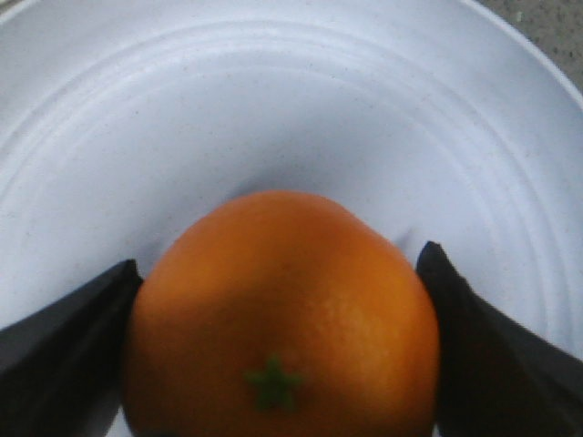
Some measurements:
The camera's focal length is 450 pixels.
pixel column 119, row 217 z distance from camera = 15.3 centimetres.
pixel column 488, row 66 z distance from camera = 14.8 centimetres.
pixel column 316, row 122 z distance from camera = 16.5 centimetres.
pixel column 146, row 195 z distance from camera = 15.5 centimetres.
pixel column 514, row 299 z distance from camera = 14.9 centimetres.
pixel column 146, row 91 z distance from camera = 16.0 centimetres.
